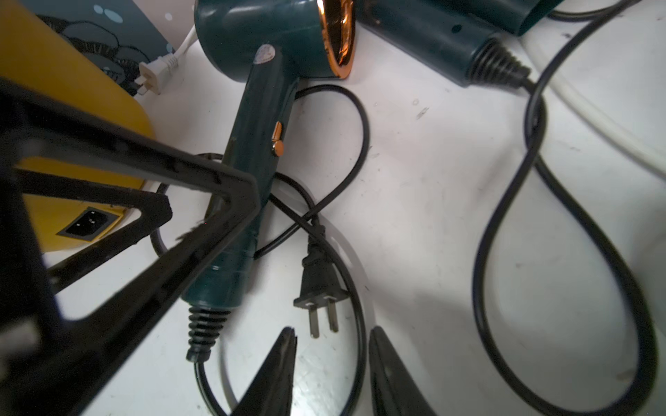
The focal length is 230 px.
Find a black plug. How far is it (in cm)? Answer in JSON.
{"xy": [322, 292], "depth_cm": 12.2}
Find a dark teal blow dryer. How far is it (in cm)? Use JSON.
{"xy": [271, 42], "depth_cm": 16.1}
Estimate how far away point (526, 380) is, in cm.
10.5
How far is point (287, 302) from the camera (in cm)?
14.4
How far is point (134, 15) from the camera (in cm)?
29.1
